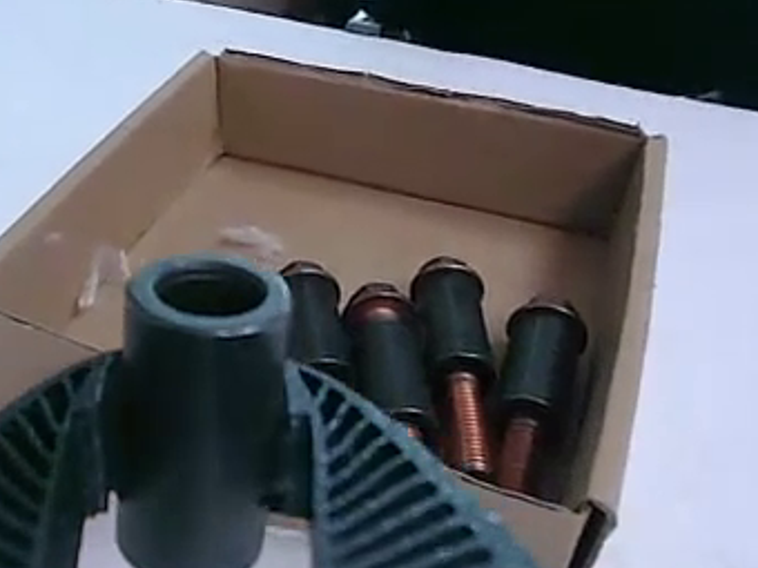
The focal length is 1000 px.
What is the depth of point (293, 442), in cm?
12.2
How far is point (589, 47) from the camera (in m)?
0.66
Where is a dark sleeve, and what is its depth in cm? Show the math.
Position in the image: (201, 413)
Opposite edges: (114, 412), (287, 428)
Size in pixels = sqrt((287 - 114)**2 + (428 - 412)**2) = 174 px
Real size ~ 2.2 cm
Depth = focal length * real size / size in pixels = 1000 * 2.2 / 174 = 12.6 cm
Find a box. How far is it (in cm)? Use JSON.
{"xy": [34, 299], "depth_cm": 27.3}
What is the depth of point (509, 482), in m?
0.23
